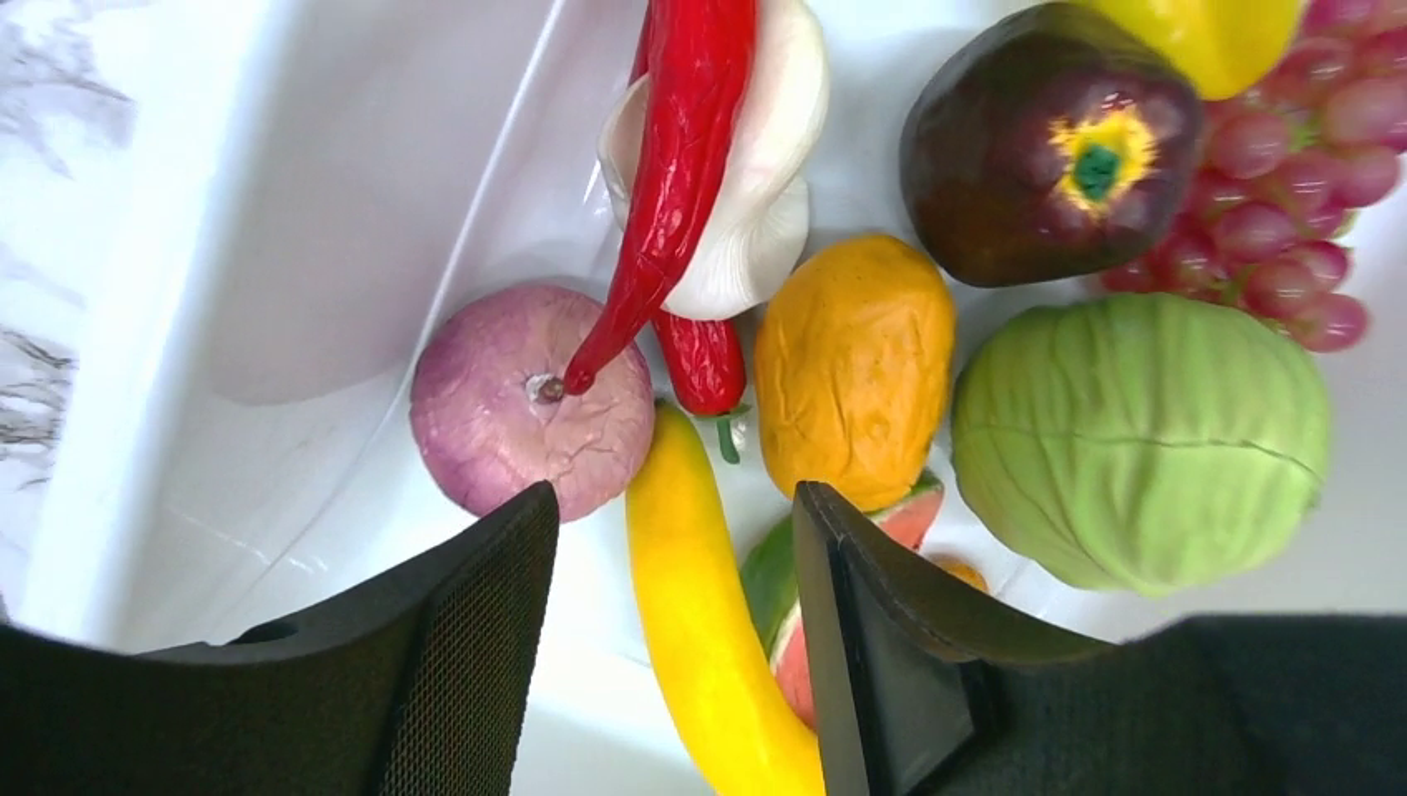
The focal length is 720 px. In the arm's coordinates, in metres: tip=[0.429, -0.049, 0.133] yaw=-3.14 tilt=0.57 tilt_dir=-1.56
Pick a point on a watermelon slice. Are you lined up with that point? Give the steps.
Watermelon slice: at (769, 567)
Going straight down, the gripper lands at: (686, 383)
Error right in the picture ≈ 0.030 m
Error up in the picture ≈ -0.074 m
Picture right, in the arm's axes = (cos(yaw), sin(yaw)) = (cos(-3.14), sin(-3.14)) = (-1.000, -0.002)
Picture up, in the arm's axes = (-sin(yaw), cos(yaw)) = (0.002, -1.000)
Move = error right * picture right + error up * picture up = 0.030 * (-1.000, -0.002) + (-0.074) * (0.002, -1.000) = (-0.030, 0.074) m
Goal = tip + move = (0.429, -0.049) + (-0.030, 0.074) = (0.399, 0.025) m
Distance to move = sqrt((-0.030)^2 + 0.074^2) = 0.080 m
Lined up (within 0.02 m)? 0.080 >= 0.02, so no
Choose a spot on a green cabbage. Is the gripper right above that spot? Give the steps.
Green cabbage: at (1140, 407)
Going straight down, the gripper lands at: (686, 383)
Error right in the picture ≈ 0.113 m
Error up in the picture ≈ 0.010 m (measured in the arm's xy plane; from this camera angle, the point appears below the landing spot)
Picture right, in the arm's axes = (cos(yaw), sin(yaw)) = (cos(-3.14), sin(-3.14)) = (-1.000, -0.002)
Picture up, in the arm's axes = (-sin(yaw), cos(yaw)) = (0.002, -1.000)
Move = error right * picture right + error up * picture up = 0.113 * (-1.000, -0.002) + 0.010 * (0.002, -1.000) = (-0.113, -0.010) m
Goal = tip + move = (0.429, -0.049) + (-0.113, -0.010) = (0.316, -0.059) m
Distance to move = sqrt((-0.113)^2 + (-0.010)^2) = 0.113 m
Lined up (within 0.02 m)? 0.113 >= 0.02, so no
